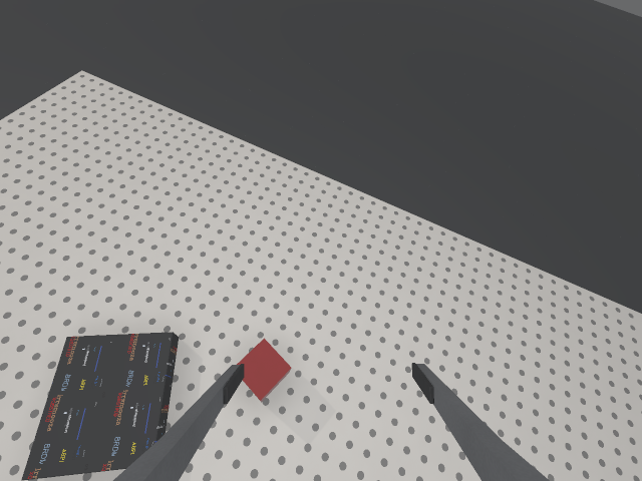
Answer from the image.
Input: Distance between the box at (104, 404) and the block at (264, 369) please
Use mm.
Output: 162 mm
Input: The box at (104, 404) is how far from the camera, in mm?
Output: Maybe 312 mm.
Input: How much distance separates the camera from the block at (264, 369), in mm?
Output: It's roughly 334 mm from the lens.
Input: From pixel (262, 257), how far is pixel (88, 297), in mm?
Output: 223 mm
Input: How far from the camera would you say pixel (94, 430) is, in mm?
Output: Approximately 300 mm.
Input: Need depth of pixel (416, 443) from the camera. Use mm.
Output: I'd estimate 360 mm.
